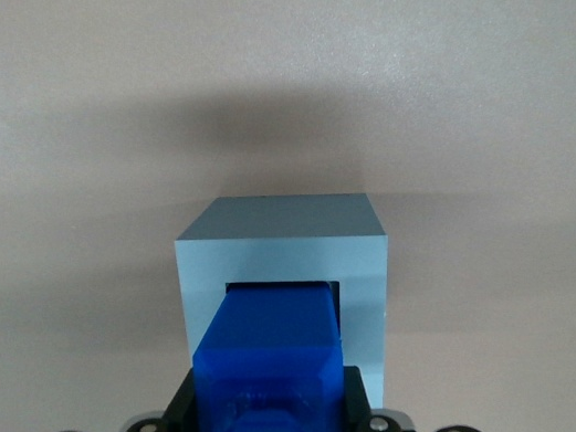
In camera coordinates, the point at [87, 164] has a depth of 25.6cm.
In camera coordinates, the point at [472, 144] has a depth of 23.7cm.
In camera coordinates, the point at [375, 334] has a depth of 19.4cm.
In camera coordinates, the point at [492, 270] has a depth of 25.6cm.
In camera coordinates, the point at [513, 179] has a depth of 24.1cm.
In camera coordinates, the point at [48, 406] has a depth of 30.5cm.
